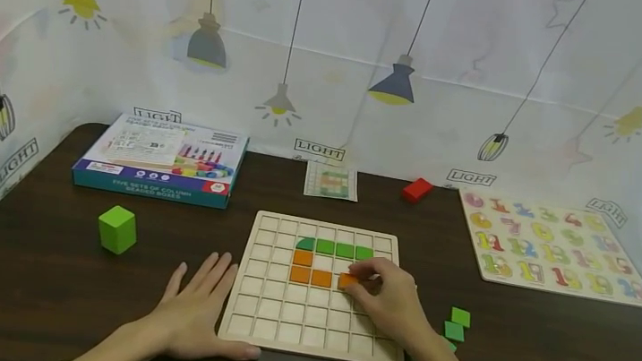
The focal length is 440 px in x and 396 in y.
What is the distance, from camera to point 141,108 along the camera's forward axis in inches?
31.48

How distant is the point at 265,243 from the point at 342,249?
11.3 centimetres

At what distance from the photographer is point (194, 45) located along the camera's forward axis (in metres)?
0.685

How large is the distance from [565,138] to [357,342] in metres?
0.500

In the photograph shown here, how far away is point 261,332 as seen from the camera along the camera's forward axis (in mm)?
555

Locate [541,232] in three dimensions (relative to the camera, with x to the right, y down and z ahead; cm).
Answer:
(39.2, 10.2, 77.7)

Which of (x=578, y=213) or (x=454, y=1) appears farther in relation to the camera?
(x=578, y=213)

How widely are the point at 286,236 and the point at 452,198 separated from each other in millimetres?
328

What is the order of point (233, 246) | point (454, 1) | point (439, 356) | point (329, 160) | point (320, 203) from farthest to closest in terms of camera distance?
point (329, 160) > point (320, 203) > point (233, 246) > point (454, 1) > point (439, 356)

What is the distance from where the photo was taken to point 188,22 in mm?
659

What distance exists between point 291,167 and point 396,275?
0.335m

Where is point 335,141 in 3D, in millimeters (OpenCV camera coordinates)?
(27, -79, 788)

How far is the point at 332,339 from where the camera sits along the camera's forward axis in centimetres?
56.2

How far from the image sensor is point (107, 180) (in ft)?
2.239

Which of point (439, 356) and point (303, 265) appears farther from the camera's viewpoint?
point (303, 265)

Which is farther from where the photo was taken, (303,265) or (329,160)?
(329,160)

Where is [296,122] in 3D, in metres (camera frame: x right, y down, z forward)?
(-0.042, -0.112, 0.769)

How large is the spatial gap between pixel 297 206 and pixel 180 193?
0.184 m

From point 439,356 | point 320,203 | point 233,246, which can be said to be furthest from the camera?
point 320,203

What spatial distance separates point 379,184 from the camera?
814 millimetres

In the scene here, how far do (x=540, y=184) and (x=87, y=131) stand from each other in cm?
83.8

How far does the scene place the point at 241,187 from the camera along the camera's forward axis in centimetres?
75.9

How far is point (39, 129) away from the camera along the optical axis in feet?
2.323
